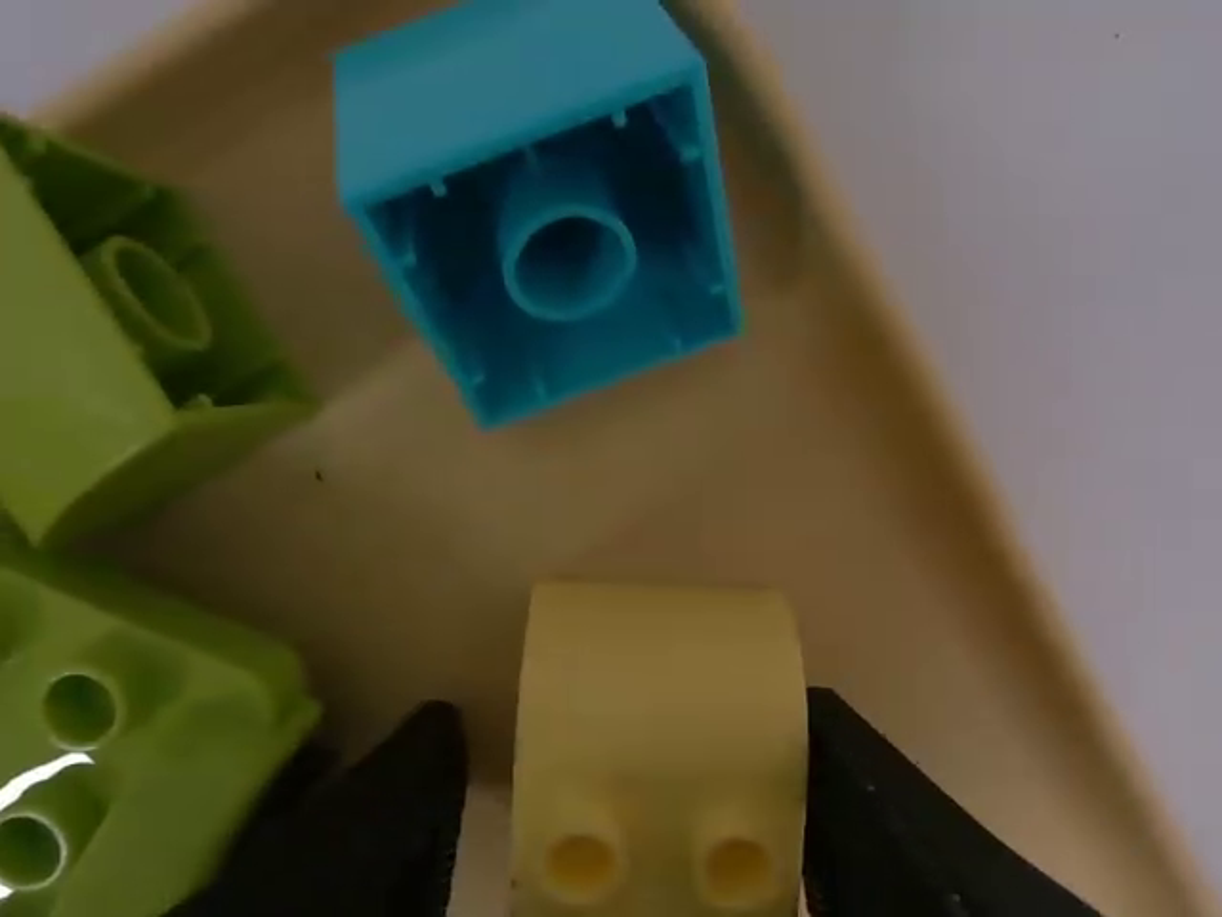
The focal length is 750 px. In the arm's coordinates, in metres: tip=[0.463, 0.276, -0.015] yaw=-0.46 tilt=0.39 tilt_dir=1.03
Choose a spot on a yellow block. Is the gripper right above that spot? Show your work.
Yellow block: pixel (661, 734)
Going straight down, the gripper lands at: (631, 736)
Gap right in the picture ≈ 0.003 m
Gap up in the picture ≈ 0.005 m
Picture right, in the arm's axes = (cos(yaw), sin(yaw)) = (cos(-0.46), sin(-0.46)) = (0.896, -0.444)
Picture up, in the arm's axes = (-sin(yaw), cos(yaw)) = (0.444, 0.896)
Move = gap right × picture right + gap up × picture up = 0.003 × (0.896, -0.444) + 0.005 × (0.444, 0.896) = (0.005, 0.003) m
Goal = tip + move = (0.463, 0.276) + (0.005, 0.003) = (0.468, 0.279) m
Distance to move = √(0.005² + 0.003²) = 0.006 m
Lined up (within 0.02 m)? 0.006 < 0.02, so yes
